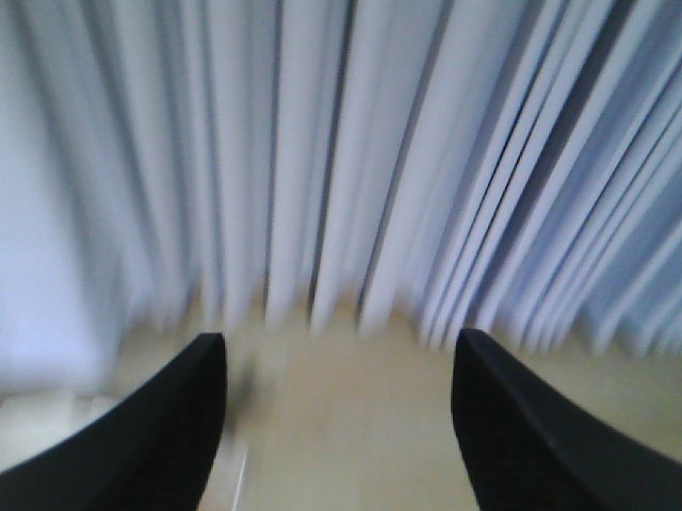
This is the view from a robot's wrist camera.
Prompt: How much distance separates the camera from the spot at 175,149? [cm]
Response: It's about 97.9 cm away.

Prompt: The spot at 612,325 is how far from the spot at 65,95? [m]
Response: Roughly 1.403 m in a straight line.

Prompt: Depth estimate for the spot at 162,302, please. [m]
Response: Roughly 1.296 m.

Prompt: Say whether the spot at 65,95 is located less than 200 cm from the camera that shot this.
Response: Yes

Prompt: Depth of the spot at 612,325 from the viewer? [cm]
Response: The camera is 145.0 cm from the spot at 612,325.

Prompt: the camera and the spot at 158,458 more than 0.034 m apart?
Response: Yes

